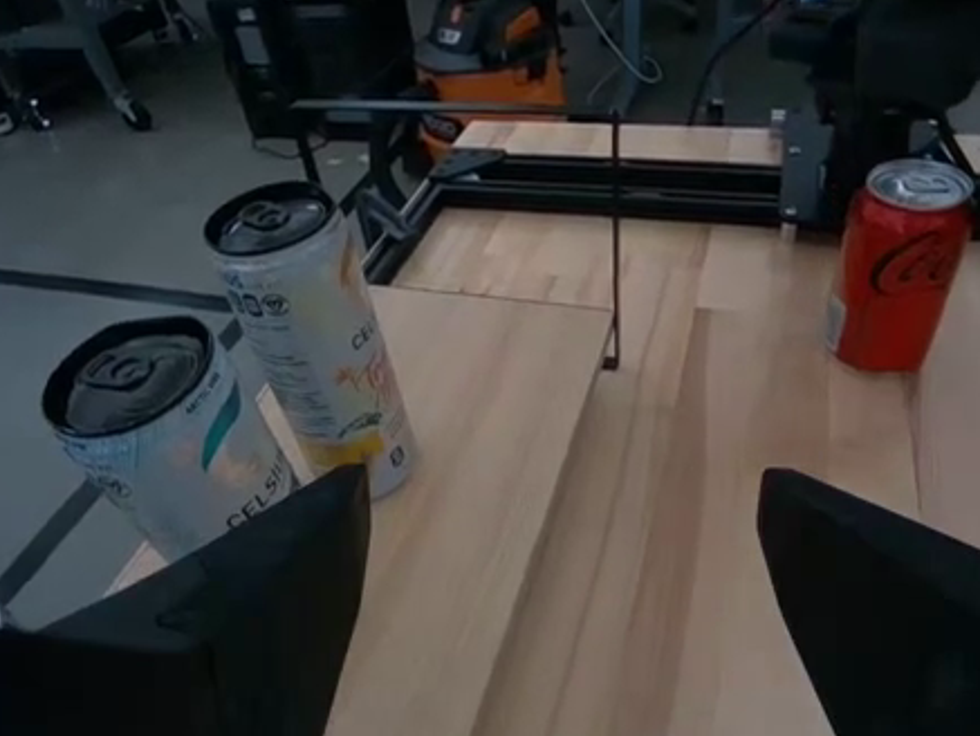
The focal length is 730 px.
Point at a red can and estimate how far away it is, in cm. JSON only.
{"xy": [909, 216], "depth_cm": 39.3}
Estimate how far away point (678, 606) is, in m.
0.366
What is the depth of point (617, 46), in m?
3.245
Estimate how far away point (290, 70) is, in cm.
281.1
